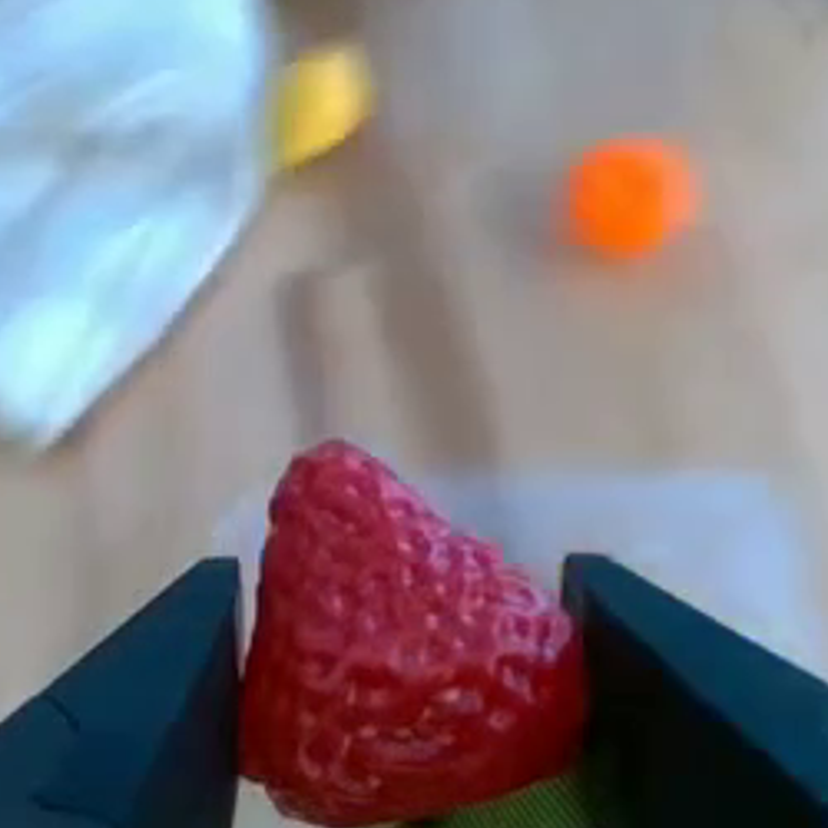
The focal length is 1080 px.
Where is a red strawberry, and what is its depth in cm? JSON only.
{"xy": [412, 693], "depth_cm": 9.0}
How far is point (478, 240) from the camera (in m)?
0.507
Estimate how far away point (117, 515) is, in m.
0.456
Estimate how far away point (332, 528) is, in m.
0.101
